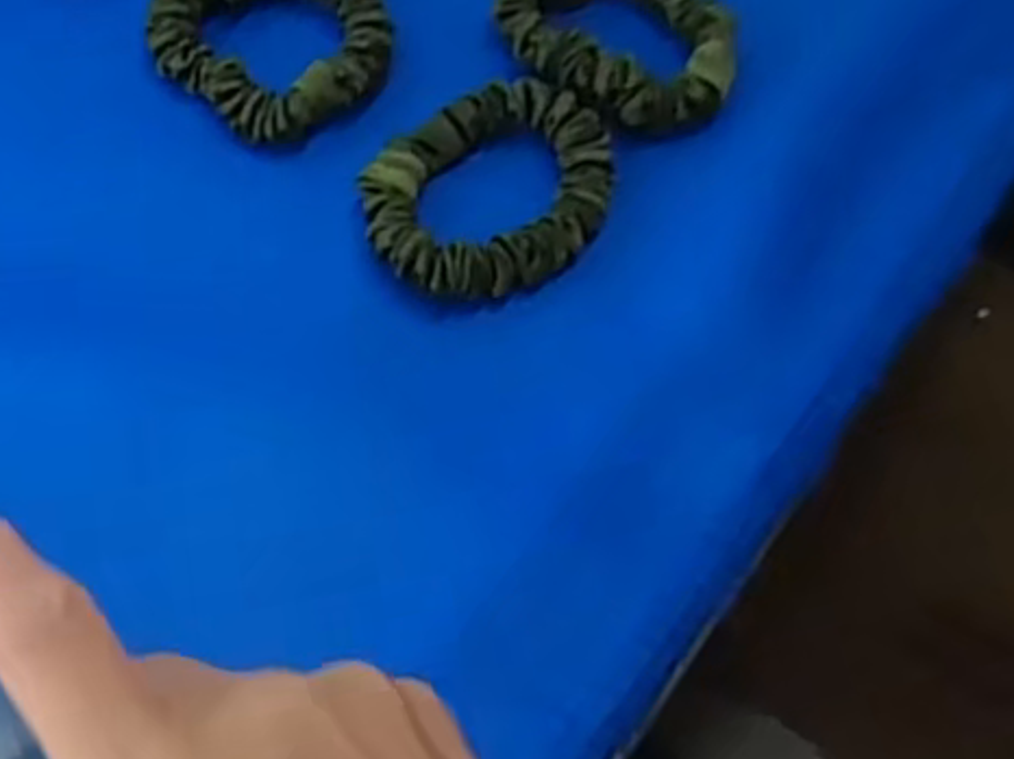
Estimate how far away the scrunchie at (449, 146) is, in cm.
36.5
